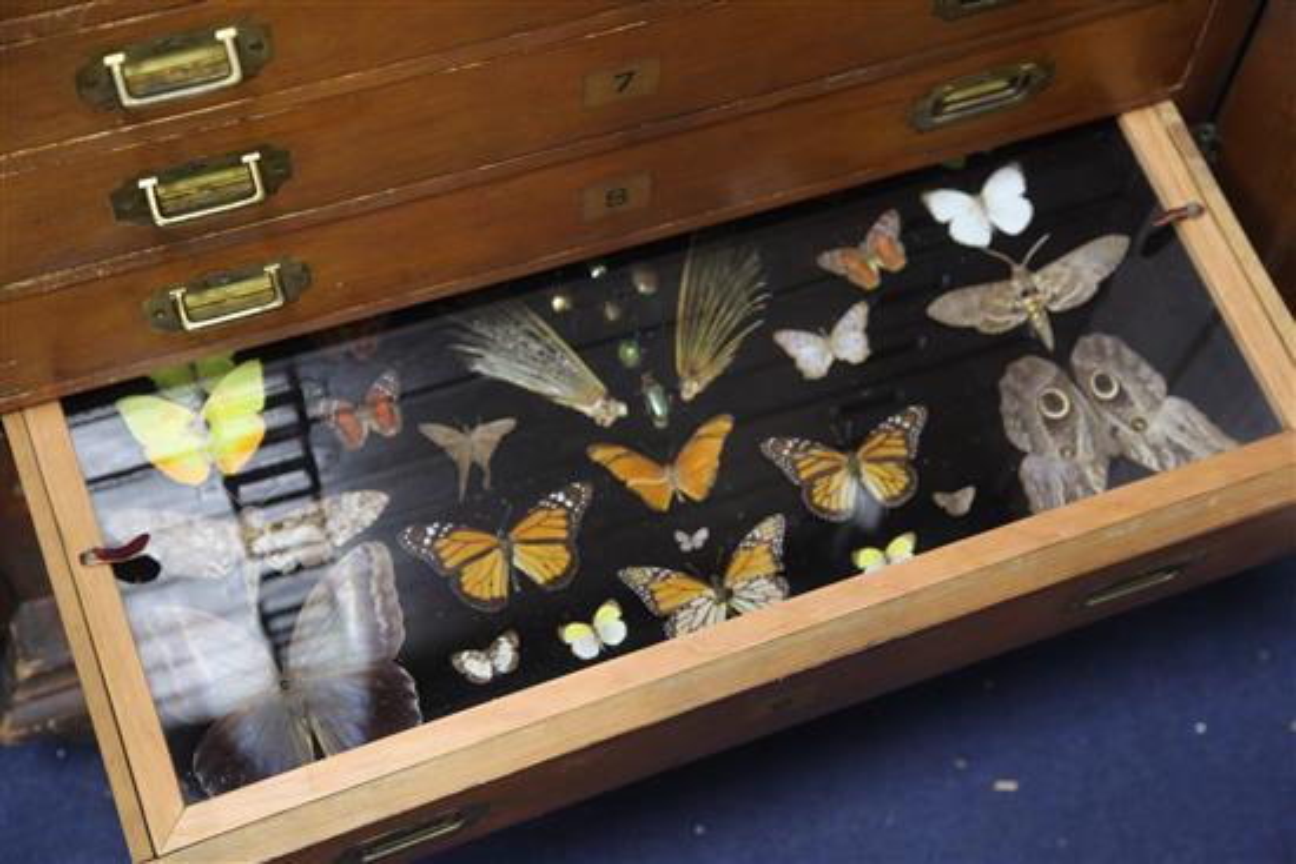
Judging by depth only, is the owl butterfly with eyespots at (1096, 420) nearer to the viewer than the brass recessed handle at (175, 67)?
no
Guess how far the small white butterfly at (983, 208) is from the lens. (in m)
roughly 1.572 metres
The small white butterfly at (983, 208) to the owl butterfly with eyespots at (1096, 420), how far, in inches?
roughly 5.9 inches
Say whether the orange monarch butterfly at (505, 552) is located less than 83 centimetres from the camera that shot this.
no
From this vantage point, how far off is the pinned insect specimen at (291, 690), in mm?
roughly 1414 millimetres
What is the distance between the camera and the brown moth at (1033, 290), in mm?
roughly 1546 millimetres
